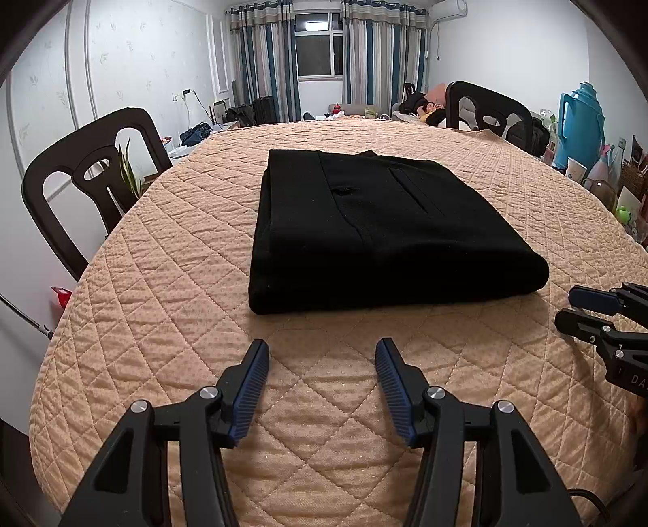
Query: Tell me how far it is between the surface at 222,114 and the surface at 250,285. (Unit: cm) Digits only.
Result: 375.2
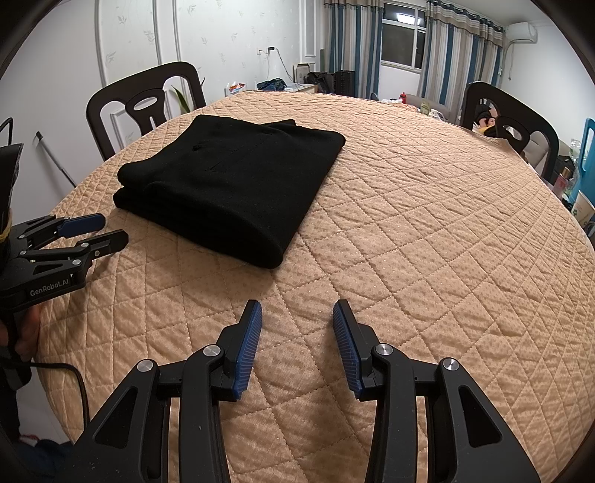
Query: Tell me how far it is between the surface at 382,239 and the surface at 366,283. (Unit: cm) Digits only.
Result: 4.5
